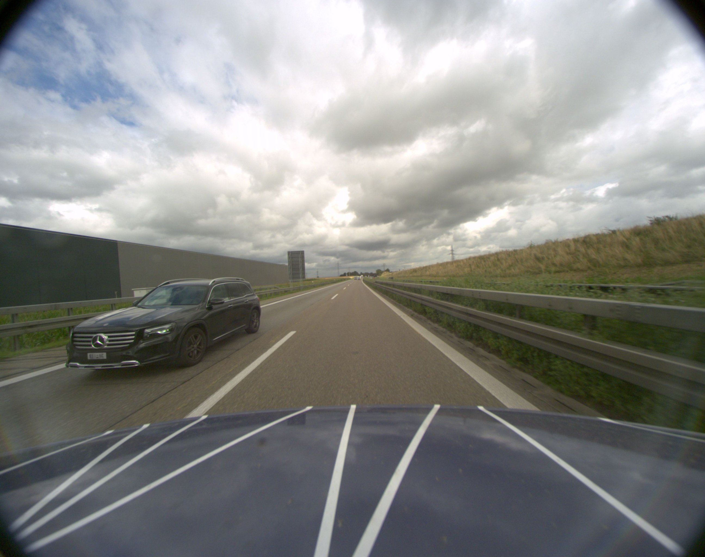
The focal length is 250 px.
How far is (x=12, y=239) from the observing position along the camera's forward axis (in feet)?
135

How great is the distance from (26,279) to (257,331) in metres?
64.2

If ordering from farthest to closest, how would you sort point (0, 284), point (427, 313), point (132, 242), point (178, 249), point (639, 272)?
point (178, 249)
point (132, 242)
point (0, 284)
point (639, 272)
point (427, 313)

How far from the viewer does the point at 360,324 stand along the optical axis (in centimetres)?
882

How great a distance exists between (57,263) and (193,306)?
66.4 metres

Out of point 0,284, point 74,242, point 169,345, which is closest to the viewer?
point 169,345

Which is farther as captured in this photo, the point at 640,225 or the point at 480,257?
the point at 480,257

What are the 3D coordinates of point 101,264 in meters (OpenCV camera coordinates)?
(-56.32, -3.73, 55.28)

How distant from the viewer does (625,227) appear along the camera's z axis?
27201mm

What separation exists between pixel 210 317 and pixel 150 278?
81.5m

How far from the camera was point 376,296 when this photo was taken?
21027 mm

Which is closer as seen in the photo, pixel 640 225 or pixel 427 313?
pixel 427 313

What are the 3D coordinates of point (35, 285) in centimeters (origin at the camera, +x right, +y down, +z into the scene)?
(-5642, 74, 4388)

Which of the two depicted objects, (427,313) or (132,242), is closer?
(427,313)

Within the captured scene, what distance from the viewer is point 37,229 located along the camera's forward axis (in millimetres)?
44502

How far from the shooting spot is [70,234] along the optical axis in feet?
162

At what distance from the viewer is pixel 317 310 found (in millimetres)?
13062

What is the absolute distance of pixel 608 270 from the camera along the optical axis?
22.5m

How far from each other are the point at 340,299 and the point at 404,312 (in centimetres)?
855

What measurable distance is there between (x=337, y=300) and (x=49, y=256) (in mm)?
62297

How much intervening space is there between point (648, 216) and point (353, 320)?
3419cm

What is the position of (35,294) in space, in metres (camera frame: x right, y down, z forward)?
(-56.42, 2.26, 43.87)

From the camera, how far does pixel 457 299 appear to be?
6652 millimetres
